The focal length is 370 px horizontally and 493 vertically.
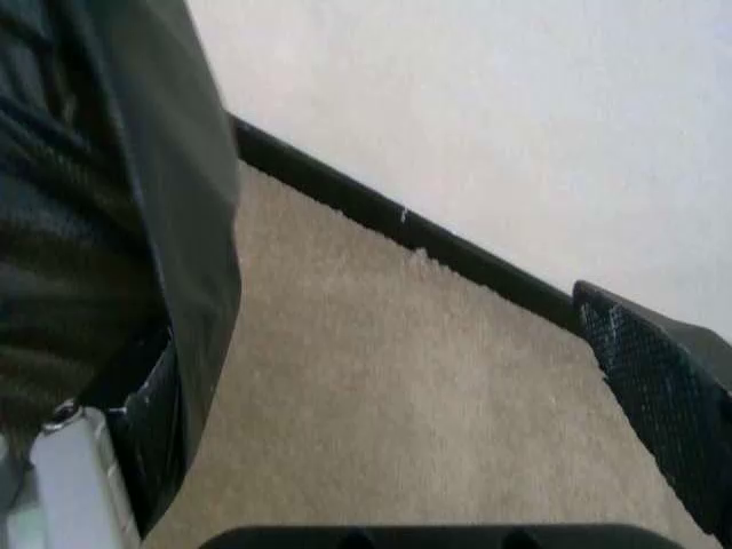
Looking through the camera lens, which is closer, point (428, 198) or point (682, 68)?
point (682, 68)

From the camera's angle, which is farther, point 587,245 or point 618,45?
point 587,245

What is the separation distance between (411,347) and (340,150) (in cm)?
21.6

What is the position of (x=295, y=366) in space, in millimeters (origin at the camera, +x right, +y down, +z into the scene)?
(-78, 80, 446)

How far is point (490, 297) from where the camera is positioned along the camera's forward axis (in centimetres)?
57.0

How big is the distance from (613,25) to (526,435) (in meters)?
0.365

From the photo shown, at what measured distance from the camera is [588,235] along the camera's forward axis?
18.24 inches

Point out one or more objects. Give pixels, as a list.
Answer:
- bag (114, 229)

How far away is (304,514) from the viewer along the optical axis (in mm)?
383

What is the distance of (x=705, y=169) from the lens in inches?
14.88

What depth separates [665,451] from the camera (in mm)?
83

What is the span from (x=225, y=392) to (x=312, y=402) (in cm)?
9.7

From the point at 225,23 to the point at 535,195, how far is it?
0.391 metres

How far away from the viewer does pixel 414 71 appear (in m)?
0.392

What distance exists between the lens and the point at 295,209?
1.762 ft

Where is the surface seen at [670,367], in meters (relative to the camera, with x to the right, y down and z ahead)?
(0.068, 0.015, 0.080)

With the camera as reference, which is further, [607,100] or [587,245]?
[587,245]

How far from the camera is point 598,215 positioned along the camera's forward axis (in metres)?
0.442
